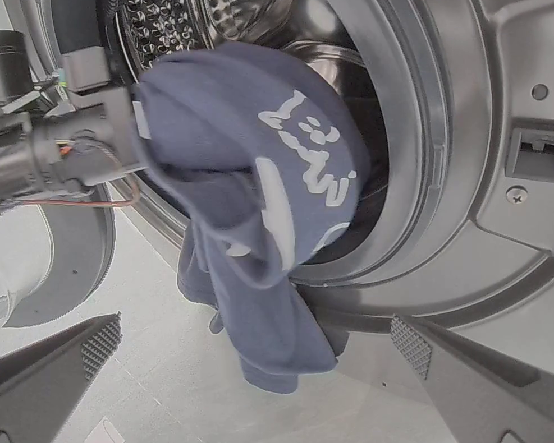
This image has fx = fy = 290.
How far does the camera sit from point <198, 398>? I need it in centimeters. Number only.

52

At what distance from the camera does point <80, 129> appear? I need it in centimeters. Number only.

15

How much distance separates the camera from point <103, 258>? I need it in centimeters. Number only.

38

Which lies at a shorter distance from the camera: point <337, 413> or point <86, 37>?

point <86, 37>

What's the range from the camera to point <383, 404>? I need it in centimeters. Number only.

43

